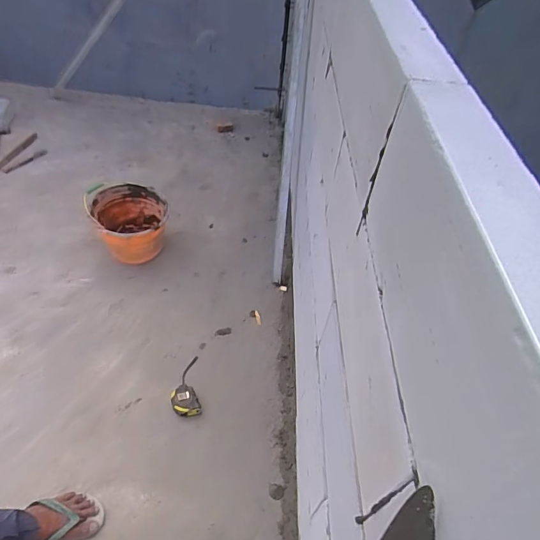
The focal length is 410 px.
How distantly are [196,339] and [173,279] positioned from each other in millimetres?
288

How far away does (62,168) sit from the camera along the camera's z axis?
73.24 inches

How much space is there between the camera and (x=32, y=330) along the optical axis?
4.443ft

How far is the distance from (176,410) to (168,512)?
25.9cm

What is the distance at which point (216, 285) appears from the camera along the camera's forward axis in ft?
5.11

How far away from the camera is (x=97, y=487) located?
1.08 metres

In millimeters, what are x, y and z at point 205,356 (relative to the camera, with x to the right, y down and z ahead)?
(-209, 282, 1340)

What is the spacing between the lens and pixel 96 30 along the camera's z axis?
230.0cm

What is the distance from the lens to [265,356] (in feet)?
4.46

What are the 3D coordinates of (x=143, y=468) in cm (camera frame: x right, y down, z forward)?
(-34.6, 54.3, 112.1)

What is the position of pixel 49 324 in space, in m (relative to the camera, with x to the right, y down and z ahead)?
(-0.739, 0.183, 1.375)

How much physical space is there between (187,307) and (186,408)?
0.38m

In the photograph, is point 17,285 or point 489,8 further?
point 489,8

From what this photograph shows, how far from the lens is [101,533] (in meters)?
1.01

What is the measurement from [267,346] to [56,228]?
0.98 metres

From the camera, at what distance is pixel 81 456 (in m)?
1.13

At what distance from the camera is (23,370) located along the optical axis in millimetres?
1267

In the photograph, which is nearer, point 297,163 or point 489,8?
point 297,163

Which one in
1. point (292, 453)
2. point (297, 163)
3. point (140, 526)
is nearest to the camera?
point (140, 526)

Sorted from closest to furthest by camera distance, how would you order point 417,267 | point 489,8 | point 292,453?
point 417,267 < point 292,453 < point 489,8

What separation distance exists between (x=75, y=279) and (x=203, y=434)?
2.420 feet

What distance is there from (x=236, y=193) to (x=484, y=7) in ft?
5.46

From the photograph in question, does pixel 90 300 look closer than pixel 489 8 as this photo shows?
Yes
